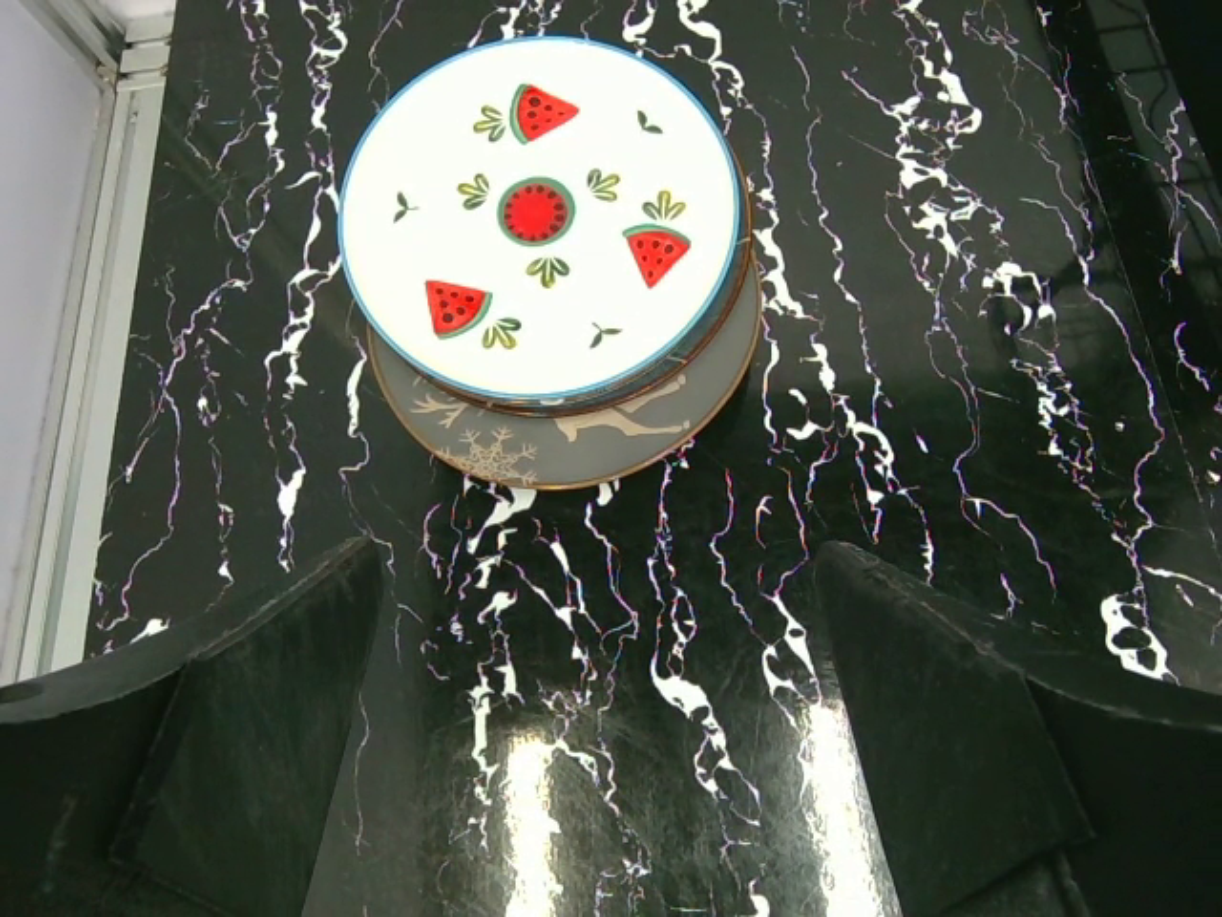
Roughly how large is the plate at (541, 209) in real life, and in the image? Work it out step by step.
Real span ≈ 20.6 cm
Opposite edges: (340, 220), (739, 220)
Apparent span = 739 - 340 = 399 px
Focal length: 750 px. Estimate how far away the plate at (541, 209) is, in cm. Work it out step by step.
Depth = focal length * real span / apparent span = 750 * 20.6 / 399 = 38.7 cm
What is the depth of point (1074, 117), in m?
0.45
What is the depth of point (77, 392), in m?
0.47
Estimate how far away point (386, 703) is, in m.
0.38
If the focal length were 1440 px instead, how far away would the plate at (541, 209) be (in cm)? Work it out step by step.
Depth = focal length * real span / apparent span = 1440 * 20.6 / 399 = 74.3 cm
